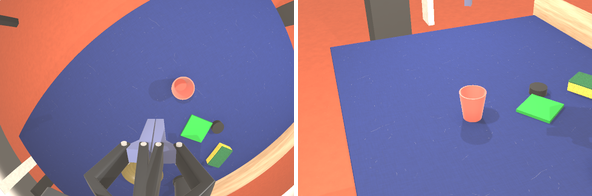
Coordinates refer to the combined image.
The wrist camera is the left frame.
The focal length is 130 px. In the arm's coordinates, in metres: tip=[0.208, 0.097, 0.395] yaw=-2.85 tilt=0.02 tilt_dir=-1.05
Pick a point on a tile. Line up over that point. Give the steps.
Tile: pixel (196, 128)
Where the gripper would land: (162, 84)
Gap right in the picture ≈ 0.129 m
Gap up in the picture ≈ -0.170 m
Picture right, in the arm's axes = (cos(yaw), sin(yaw)) = (cos(-2.85), sin(-2.85)) = (-0.958, -0.287)
Picture up, in the arm's axes = (-sin(yaw), cos(yaw)) = (0.287, -0.958)
Move = gap right · picture right + gap up · picture up = 0.129 · (-0.958, -0.287) + (-0.170) · (0.287, -0.958) = (-0.172, 0.126) m
New position = tip + move = (0.208, 0.097) + (-0.172, 0.126) = (0.036, 0.223) m
Distance to move = √((-0.172)² + 0.126²) = 0.213 m
Lined up before the move (within 0.02 m)? 0.213 ≥ 0.02, so no
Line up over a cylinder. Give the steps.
Cylinder: pixel (217, 127)
Where the gripper would land: (162, 84)
Gap right in the picture ≈ 0.212 m
Gap up in the picture ≈ -0.163 m
Picture right, in the arm's axes = (cos(yaw), sin(yaw)) = (cos(-2.85), sin(-2.85)) = (-0.958, -0.287)
Picture up, in the arm's axes = (-sin(yaw), cos(yaw)) = (0.287, -0.958)
Move = gap right · picture right + gap up · picture up = 0.212 · (-0.958, -0.287) + (-0.163) · (0.287, -0.958) = (-0.250, 0.095) m
New position = tip + move = (0.208, 0.097) + (-0.250, 0.095) = (-0.042, 0.192) m
Distance to move = √((-0.250)² + 0.095²) = 0.267 m
Lined up before the move (within 0.02 m)? 0.267 ≥ 0.02, so no
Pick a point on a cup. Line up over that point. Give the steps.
Cup: pixel (182, 88)
Where the gripper would land: (162, 84)
Gap right in the picture ≈ 0.072 m
Gap up in the picture ≈ -0.014 m
Picture right, in the arm's axes = (cos(yaw), sin(yaw)) = (cos(-2.85), sin(-2.85)) = (-0.958, -0.287)
Picture up, in the arm's axes = (-sin(yaw), cos(yaw)) = (0.287, -0.958)
Move = gap right · picture right + gap up · picture up = 0.072 · (-0.958, -0.287) + (-0.014) · (0.287, -0.958) = (-0.073, -0.007) m
New position = tip + move = (0.208, 0.097) + (-0.073, -0.007) = (0.135, 0.090) m
Distance to move = √((-0.073)² + (-0.007)²) = 0.073 m
Lined up before the move (within 0.02 m)? 0.073 ≥ 0.02, so no
